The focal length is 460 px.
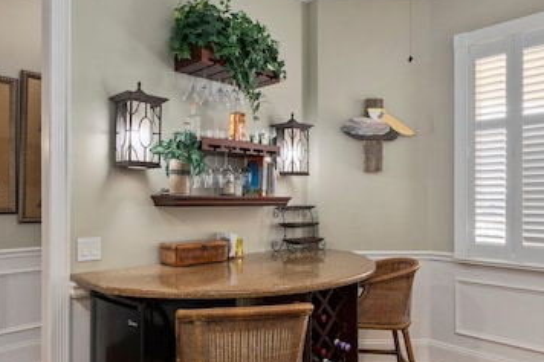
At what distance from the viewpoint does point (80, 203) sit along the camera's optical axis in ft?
8.19

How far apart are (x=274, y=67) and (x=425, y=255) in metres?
1.88

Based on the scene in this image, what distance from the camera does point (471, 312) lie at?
3.41 metres

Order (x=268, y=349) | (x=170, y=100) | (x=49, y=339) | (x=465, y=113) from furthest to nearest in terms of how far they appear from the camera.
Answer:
(x=465, y=113) → (x=170, y=100) → (x=49, y=339) → (x=268, y=349)

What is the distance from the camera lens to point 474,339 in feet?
11.1

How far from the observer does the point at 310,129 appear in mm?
3767

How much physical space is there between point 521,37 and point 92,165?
2.92 metres

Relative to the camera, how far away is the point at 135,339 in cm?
205

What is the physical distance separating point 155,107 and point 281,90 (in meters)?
1.23

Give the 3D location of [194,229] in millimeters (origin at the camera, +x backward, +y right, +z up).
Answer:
(-3018, -497, -321)

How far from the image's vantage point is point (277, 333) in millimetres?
1750

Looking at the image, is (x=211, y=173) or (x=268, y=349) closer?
(x=268, y=349)

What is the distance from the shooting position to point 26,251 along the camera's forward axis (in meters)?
3.69

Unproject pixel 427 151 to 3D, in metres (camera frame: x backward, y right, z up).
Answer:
(-3.66, 1.24, 0.23)

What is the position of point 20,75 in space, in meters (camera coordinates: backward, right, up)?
(-3.77, -1.98, 0.83)

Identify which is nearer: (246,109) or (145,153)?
(145,153)

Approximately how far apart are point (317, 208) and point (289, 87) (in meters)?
1.00

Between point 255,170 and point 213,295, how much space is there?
1369 mm

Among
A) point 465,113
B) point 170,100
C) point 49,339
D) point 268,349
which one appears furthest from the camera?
point 465,113

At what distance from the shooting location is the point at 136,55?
277cm

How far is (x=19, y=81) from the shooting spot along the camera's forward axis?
3758mm

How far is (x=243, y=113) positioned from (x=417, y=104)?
4.77 ft

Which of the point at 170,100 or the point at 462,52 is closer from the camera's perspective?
the point at 170,100
